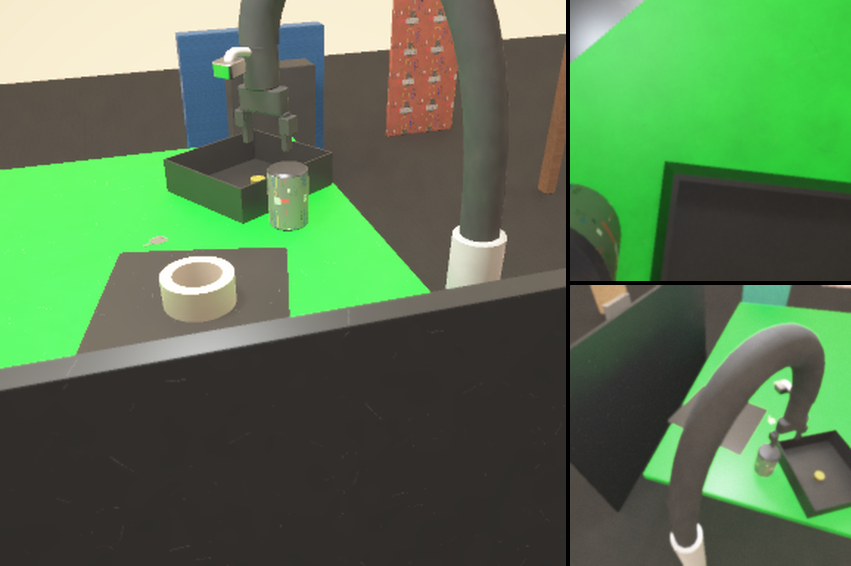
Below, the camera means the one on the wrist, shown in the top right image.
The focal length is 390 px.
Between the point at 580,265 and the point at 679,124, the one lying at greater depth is the point at 679,124.
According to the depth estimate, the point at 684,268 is 28.2 cm from the camera.
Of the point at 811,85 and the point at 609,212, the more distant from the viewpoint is the point at 811,85.
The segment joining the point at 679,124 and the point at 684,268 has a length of 10.5 cm.
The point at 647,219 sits 27.8 cm from the camera.
